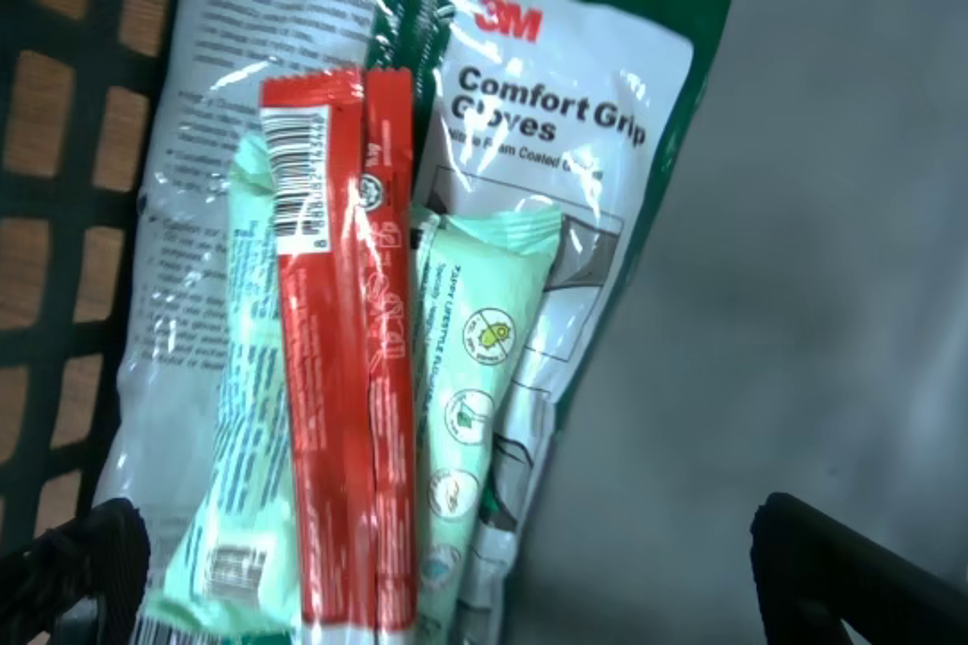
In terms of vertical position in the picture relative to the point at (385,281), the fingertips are further down.
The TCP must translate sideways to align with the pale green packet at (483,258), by 8 mm right.
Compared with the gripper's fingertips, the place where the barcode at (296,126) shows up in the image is higher.
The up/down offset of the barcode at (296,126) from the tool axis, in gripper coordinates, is 55 mm up.
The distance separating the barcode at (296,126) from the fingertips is 88 mm.
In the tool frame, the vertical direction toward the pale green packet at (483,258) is up.
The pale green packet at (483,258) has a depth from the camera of 132 mm.
